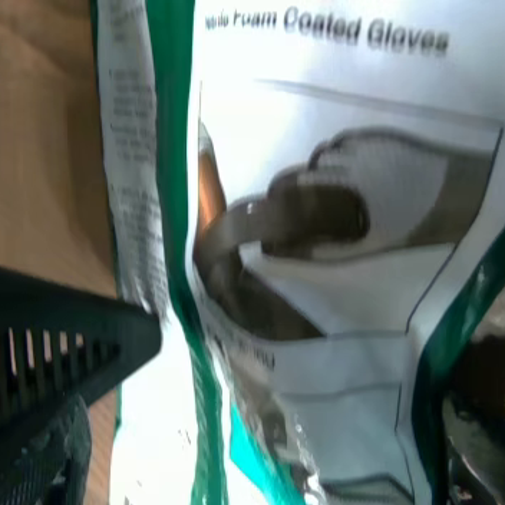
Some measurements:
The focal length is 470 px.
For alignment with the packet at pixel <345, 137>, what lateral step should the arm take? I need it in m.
0.018 m to the right

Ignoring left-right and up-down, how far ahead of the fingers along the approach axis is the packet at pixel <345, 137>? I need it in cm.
~1.6 cm

